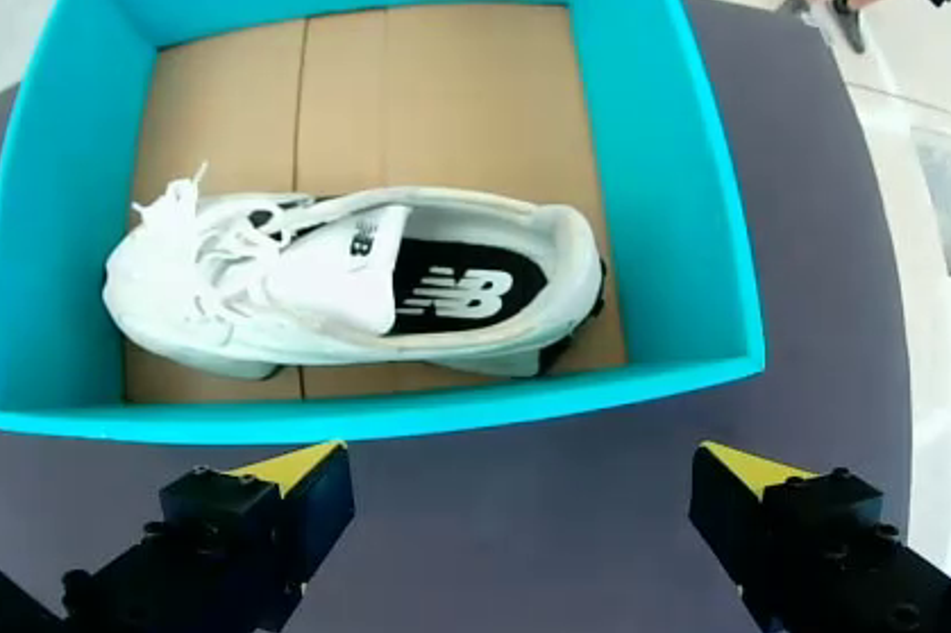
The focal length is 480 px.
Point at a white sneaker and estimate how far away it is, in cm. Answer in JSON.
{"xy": [464, 280], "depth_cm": 25.5}
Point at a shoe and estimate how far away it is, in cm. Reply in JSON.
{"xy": [847, 19], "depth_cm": 147.4}
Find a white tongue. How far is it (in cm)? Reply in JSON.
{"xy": [334, 273], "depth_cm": 18.6}
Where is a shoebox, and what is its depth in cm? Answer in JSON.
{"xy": [303, 35], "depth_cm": 30.5}
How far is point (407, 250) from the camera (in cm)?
25.2
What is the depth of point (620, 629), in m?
0.273
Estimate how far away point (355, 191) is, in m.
0.296
